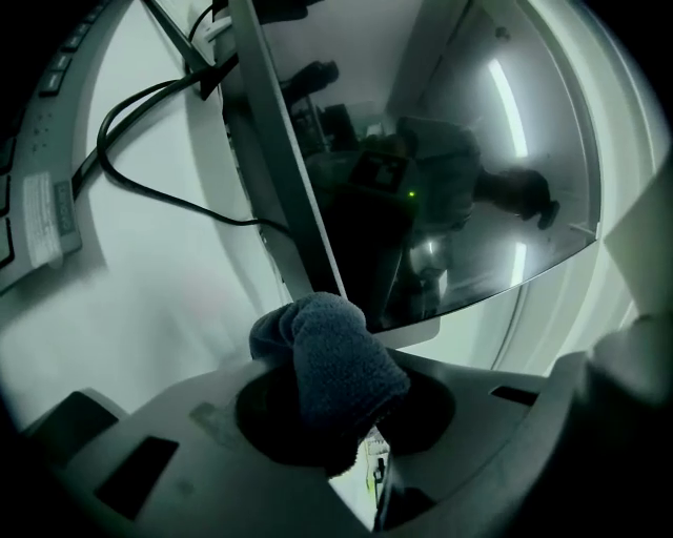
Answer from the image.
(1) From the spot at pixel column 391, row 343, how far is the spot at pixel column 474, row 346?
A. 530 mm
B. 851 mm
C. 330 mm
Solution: B. 851 mm
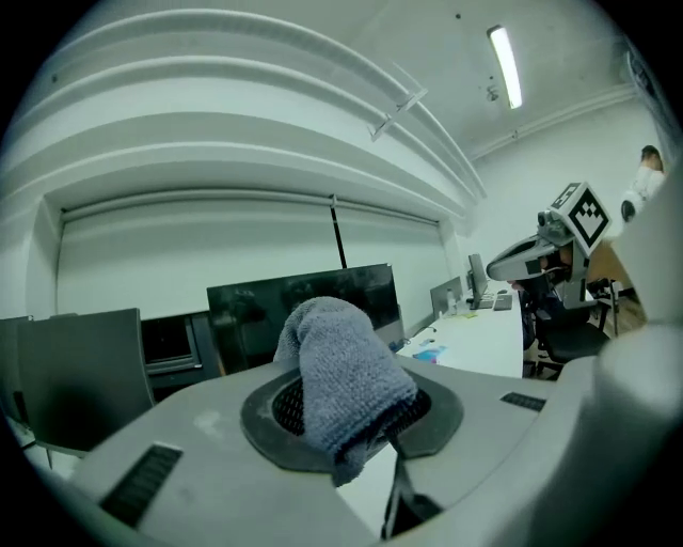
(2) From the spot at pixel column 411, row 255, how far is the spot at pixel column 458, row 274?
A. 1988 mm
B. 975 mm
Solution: B. 975 mm
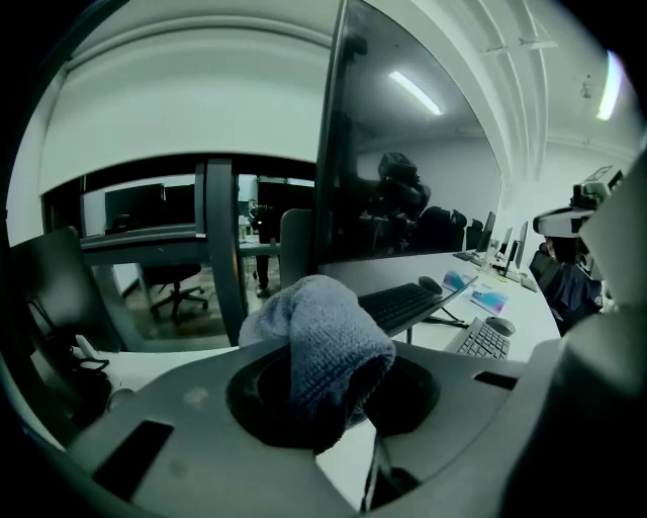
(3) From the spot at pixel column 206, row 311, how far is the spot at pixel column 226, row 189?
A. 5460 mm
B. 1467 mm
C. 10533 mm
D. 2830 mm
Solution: B. 1467 mm
